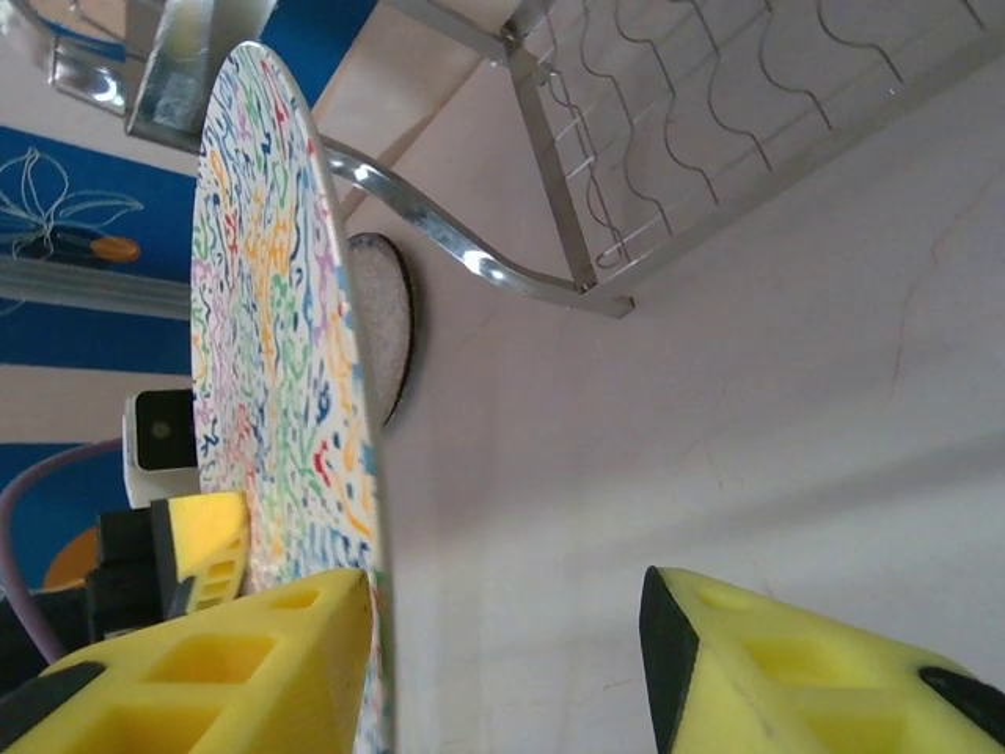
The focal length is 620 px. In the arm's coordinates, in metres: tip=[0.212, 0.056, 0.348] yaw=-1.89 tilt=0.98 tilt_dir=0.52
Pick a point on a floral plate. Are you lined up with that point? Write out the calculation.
Floral plate: pixel (267, 362)
Spot straight below the gripper: (994, 497)
Offset right in the picture ≈ -0.118 m
Offset up in the picture ≈ 0.050 m
Picture right, in the arm's axes = (cos(yaw), sin(yaw)) = (cos(-1.89), sin(-1.89)) = (-0.314, -0.949)
Picture up, in the arm's axes = (-sin(yaw), cos(yaw)) = (0.949, -0.314)
Move = offset right · picture right + offset up · picture up = -0.118 · (-0.314, -0.949) + 0.050 · (0.949, -0.314) = (0.085, 0.096) m
Goal = tip + move = (0.212, 0.056) + (0.085, 0.096) = (0.297, 0.152) m
Distance to move = √(0.085² + 0.096²) = 0.128 m
Lined up (within 0.02 m)? 0.128 ≥ 0.02, so no
